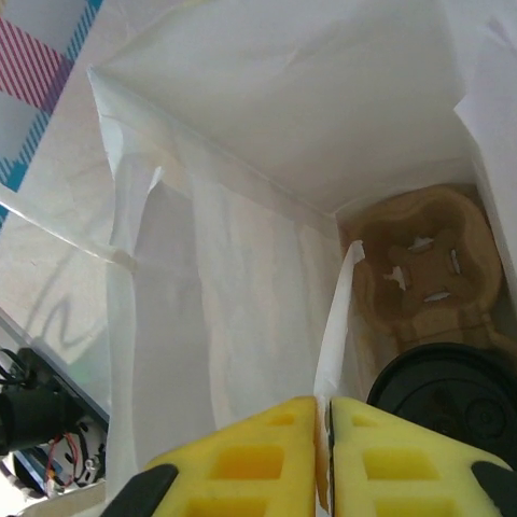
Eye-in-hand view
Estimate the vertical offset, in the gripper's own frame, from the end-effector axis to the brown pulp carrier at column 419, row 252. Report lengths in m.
The gripper should go 0.076 meters down.
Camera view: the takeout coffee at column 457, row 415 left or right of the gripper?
From what I can see, right.
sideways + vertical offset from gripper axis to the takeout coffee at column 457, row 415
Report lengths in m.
Move the gripper 0.067 meters to the right and 0.088 meters down.
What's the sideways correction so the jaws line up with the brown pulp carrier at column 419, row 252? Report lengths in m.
About 0.082 meters to the right.
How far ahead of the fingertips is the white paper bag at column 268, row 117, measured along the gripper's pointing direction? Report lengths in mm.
I'd say 123 millimeters.
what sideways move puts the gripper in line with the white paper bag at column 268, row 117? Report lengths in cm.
It comes to 2.3 centimeters to the left.
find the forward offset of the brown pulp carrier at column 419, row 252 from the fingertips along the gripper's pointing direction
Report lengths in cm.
24.8 centimeters forward.
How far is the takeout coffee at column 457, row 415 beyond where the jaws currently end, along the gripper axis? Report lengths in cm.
8.5 centimeters more.
